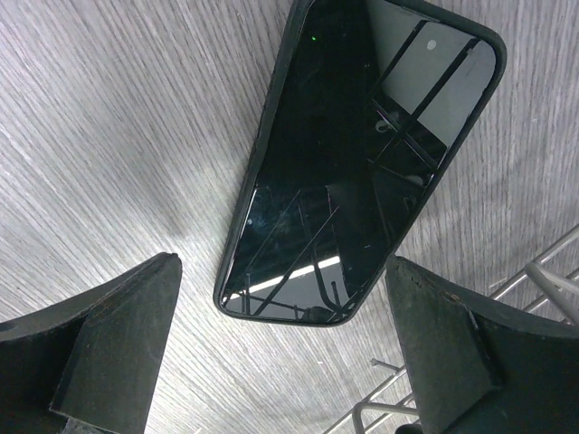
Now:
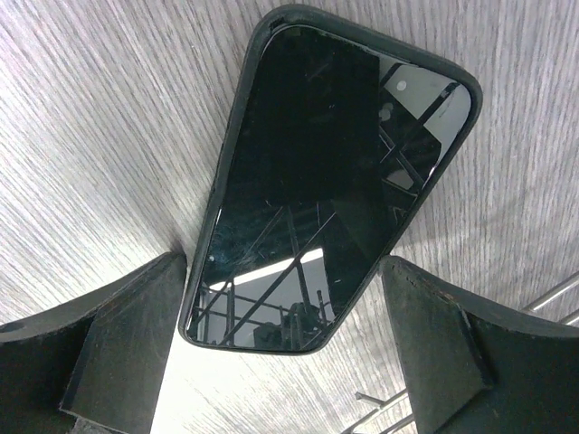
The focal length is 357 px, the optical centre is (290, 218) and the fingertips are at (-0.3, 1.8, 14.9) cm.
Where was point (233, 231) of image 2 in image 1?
[271, 193]
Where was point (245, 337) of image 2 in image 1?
[271, 312]
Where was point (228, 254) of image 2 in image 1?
[265, 217]
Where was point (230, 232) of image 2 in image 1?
[268, 194]
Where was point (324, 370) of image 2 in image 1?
[349, 345]
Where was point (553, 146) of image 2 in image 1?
[571, 108]
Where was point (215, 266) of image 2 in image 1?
[253, 229]
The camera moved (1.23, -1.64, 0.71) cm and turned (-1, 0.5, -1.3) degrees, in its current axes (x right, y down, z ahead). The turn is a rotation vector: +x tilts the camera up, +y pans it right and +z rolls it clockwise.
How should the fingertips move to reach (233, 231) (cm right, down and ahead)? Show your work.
Match in image 1: (271, 193)
Lens distortion: small
Without the rotation = (271, 193) rotated by (1, -0.5, 1.3) degrees = (268, 186)
Parallax in y = 186 - 231 = -45 px
Pixels from centre = 186 - 218 = -32 px
Depth = (focal length * move down - pixels from centre * move ahead) / parallax = (357 * (-1.64) - (-32) * 0.71) / (-45) = (-585.48 - (-22.72)) / (-45) = -562.76 / (-45) = 12.5 cm
Right of the camera = (x - centre x) * depth / focal length = (233 - 290) * 12.5 / 357 = -2.0 cm
Down from the camera = (y - centre y) * depth / focal length = (231 - 218) * 12.5 / 357 = 0.5 cm
From the fingertips = (right, down, depth) - fingertips = (-2.0, 0.5, 12.5) - (-0.3, 1.8, 14.9) = (-1.7, -1.3, -2.4) cm
Between the fingers? no
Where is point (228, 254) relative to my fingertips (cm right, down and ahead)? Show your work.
Match in image 1: (265, 217)
Lens distortion: small
Without the rotation = (265, 217) rotated by (1, -0.5, 1.3) degrees = (262, 210)
Parallax in y = 210 - 254 = -44 px
Pixels from centre = 210 - 218 = -8 px
Depth = (focal length * move down - pixels from centre * move ahead) / parallax = (357 * (-1.64) - (-8) * 0.71) / (-44) = (-585.48 - (-5.68)) / (-44) = -579.8 / (-44) = 13.2 cm
Right of the camera = (x - centre x) * depth / focal length = (228 - 290) * 13.2 / 357 = -2.3 cm
Down from the camera = (y - centre y) * depth / focal length = (254 - 218) * 13.2 / 357 = 1.3 cm
From the fingertips = (right, down, depth) - fingertips = (-2.3, 1.3, 13.2) - (-0.3, 1.8, 14.9) = (-2.0, -0.5, -1.7) cm
Between the fingers? maybe
